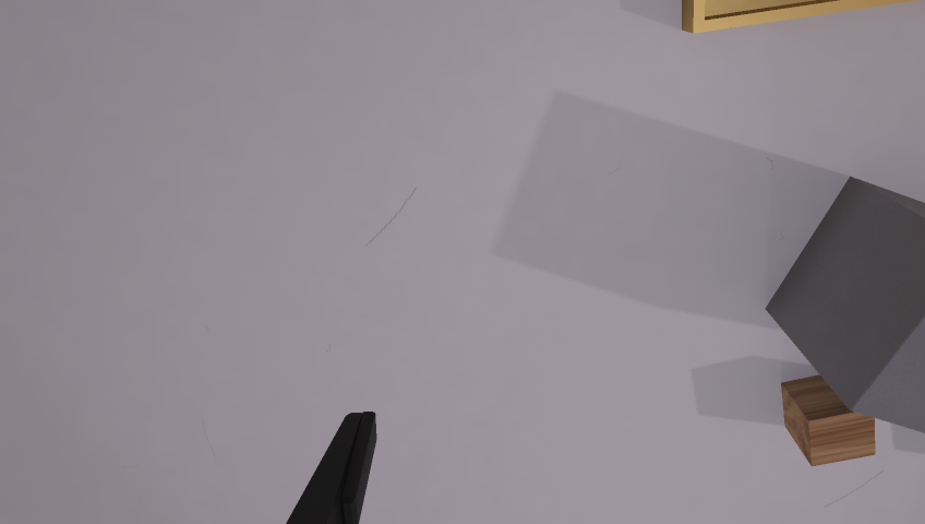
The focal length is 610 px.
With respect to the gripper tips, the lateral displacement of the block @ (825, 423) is 10.7 cm to the right.
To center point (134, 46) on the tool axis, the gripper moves 14.8 cm to the left and 4.6 cm up.
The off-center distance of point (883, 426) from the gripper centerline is 15.0 cm to the right.
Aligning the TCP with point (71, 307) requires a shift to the left.
